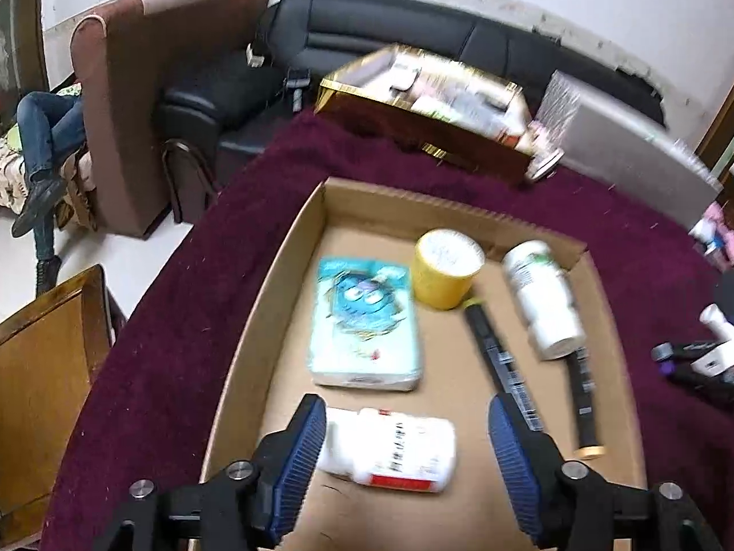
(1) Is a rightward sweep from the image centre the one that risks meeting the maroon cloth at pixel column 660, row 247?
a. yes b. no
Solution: a.
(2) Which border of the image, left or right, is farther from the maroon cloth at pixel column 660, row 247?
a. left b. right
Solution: a.
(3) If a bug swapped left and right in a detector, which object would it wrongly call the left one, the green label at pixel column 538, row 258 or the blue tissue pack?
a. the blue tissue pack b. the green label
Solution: b.
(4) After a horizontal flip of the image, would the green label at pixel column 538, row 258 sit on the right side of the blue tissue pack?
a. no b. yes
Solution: a.
